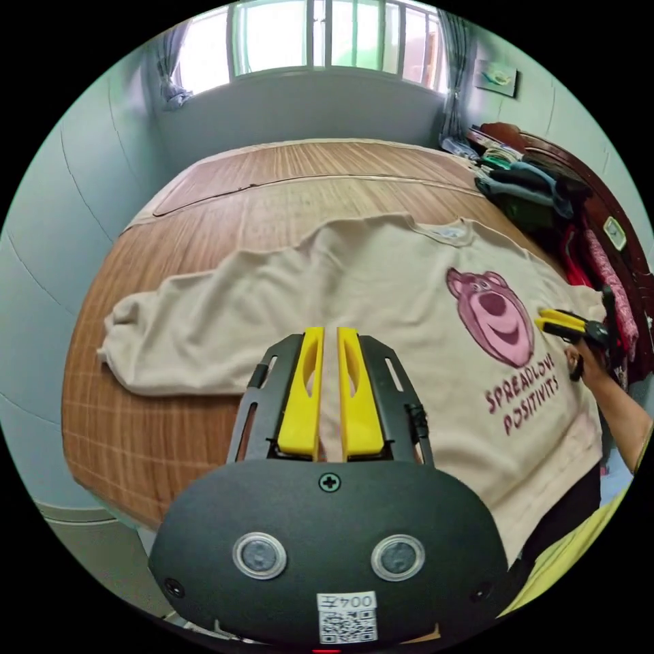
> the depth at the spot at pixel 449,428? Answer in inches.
8.2 inches.
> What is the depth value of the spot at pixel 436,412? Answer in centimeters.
21.8 centimeters.
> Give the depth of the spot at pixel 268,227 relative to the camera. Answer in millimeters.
384 millimeters.
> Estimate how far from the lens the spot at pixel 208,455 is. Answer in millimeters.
195 millimeters.
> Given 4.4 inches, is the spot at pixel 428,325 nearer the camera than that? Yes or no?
No.
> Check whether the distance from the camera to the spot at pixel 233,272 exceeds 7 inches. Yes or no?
Yes.
